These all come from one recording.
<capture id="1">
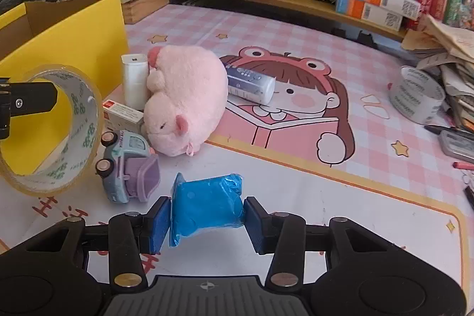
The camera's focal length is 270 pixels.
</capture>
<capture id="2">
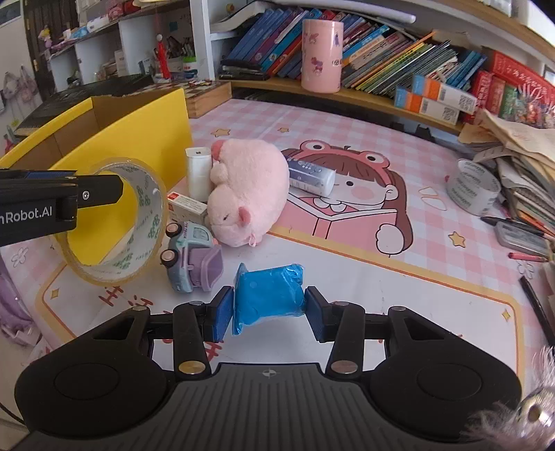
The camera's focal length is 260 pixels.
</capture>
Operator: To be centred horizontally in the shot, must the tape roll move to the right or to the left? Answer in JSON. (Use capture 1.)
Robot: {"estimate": "left"}
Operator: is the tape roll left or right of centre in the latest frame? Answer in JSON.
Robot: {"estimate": "right"}
